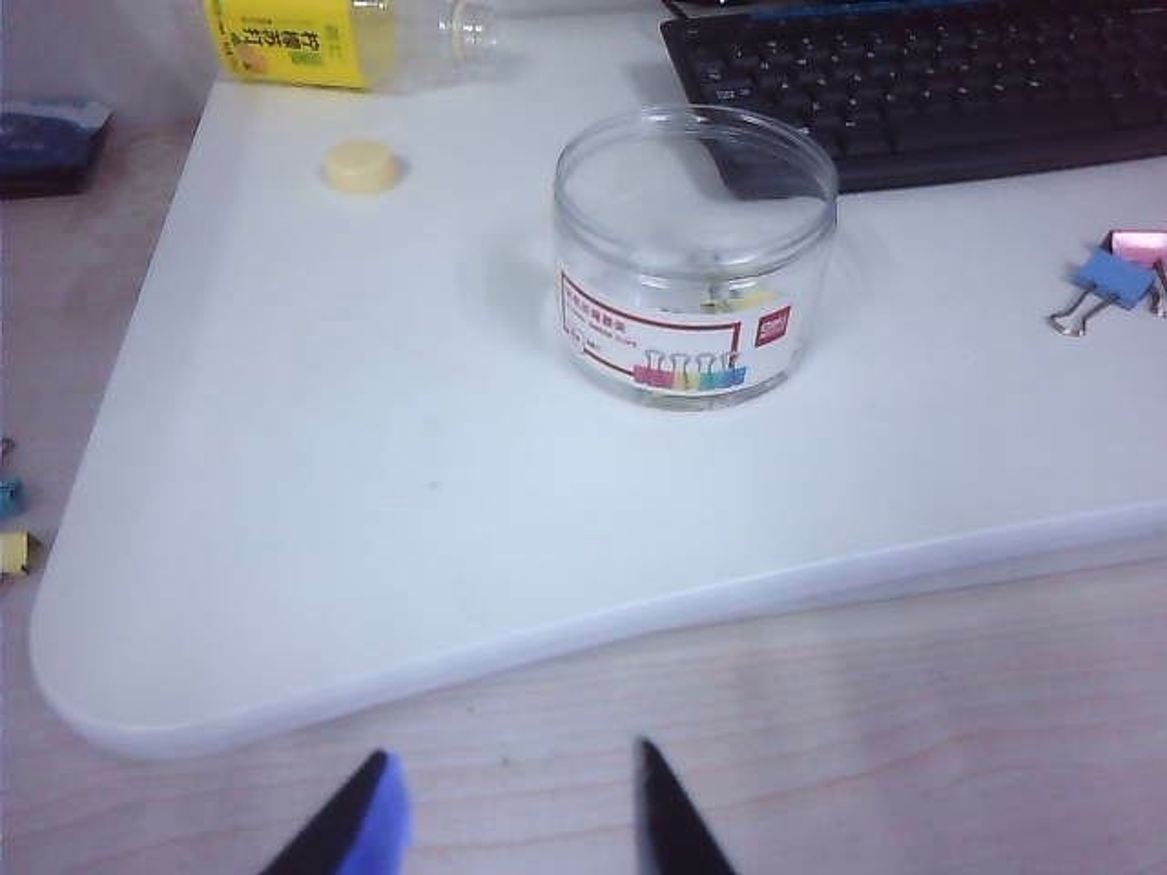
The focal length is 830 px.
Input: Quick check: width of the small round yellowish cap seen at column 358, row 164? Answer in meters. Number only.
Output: 0.03
